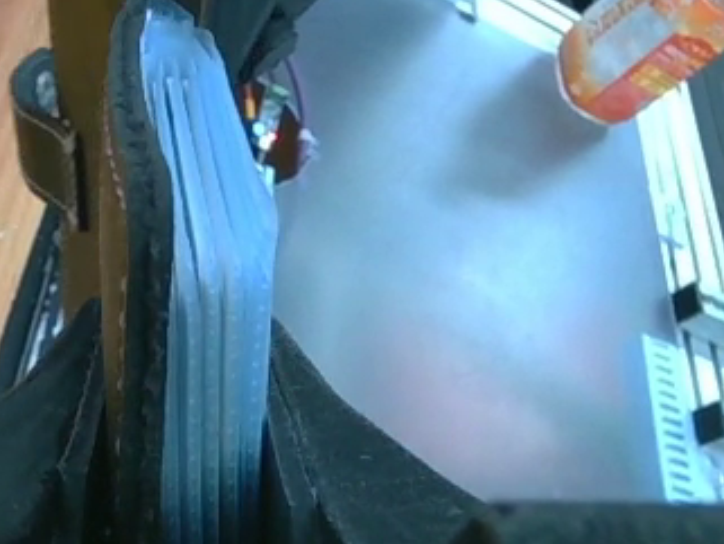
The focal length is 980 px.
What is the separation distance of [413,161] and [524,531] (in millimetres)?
733

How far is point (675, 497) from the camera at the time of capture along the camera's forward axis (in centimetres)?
75.0

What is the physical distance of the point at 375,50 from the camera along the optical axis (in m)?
0.801

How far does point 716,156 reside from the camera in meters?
2.897

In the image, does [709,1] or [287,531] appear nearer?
[287,531]

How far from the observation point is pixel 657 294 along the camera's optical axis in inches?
33.88

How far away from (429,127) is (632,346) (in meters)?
0.231

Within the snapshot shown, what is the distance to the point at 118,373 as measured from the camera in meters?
0.094

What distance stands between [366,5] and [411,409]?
0.364 m

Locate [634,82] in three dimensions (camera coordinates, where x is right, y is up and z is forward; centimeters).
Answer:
(23.0, 16.5, 88.1)

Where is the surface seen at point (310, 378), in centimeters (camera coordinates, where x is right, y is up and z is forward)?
(-0.6, -1.2, 11.1)

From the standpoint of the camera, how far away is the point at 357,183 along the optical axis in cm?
71.4

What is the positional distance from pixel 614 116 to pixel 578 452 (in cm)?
34.6

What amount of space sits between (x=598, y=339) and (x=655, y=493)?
0.117 m

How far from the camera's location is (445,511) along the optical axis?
0.076 meters

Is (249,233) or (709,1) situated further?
(709,1)

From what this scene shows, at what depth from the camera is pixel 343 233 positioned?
2.235 feet

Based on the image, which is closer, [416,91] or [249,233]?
[249,233]

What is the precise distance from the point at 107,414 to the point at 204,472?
1.3 centimetres

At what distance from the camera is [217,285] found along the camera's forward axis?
0.298 ft

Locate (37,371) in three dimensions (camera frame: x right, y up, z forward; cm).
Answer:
(-3.7, -1.1, 10.7)
